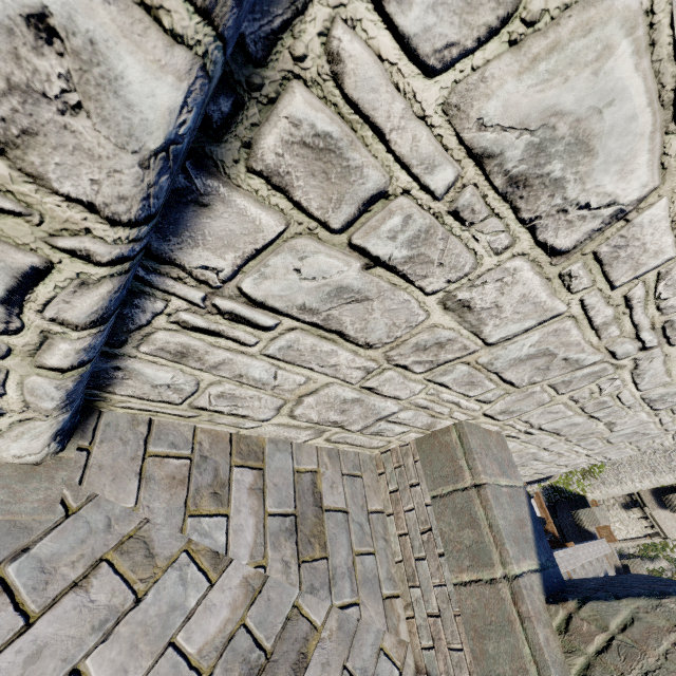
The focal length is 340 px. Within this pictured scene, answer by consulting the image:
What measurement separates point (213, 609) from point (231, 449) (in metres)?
0.91

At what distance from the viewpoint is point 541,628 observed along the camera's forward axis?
223 centimetres

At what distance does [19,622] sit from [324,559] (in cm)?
175

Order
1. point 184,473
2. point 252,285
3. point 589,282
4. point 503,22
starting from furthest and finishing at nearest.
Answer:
point 184,473 > point 589,282 > point 252,285 > point 503,22

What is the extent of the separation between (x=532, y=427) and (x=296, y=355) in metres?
2.95

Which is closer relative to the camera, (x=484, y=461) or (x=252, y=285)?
(x=252, y=285)

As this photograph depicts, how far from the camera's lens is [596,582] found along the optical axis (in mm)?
2807

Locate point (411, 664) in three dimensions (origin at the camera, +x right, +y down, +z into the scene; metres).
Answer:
(0.57, 2.55, 2.64)

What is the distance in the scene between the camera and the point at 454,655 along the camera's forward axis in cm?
249

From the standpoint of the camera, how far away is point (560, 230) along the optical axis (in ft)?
4.26

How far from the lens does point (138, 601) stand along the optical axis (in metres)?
1.69

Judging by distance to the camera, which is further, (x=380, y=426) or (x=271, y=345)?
(x=380, y=426)

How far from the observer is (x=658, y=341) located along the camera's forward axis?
7.30 ft

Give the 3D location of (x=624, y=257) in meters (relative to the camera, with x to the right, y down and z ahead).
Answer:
(1.26, -0.35, 1.48)

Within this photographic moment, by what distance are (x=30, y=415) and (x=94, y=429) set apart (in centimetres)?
57

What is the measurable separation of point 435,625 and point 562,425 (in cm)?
230

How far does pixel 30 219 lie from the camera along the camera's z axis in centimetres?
71

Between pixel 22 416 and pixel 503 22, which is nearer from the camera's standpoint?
pixel 503 22

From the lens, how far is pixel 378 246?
1244 mm

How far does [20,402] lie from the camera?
1292 millimetres

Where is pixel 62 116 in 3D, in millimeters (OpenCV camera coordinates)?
(-464, -373, 570)

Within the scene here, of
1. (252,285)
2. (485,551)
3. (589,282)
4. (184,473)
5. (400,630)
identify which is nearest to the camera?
(252,285)

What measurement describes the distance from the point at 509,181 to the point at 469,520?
2.59m
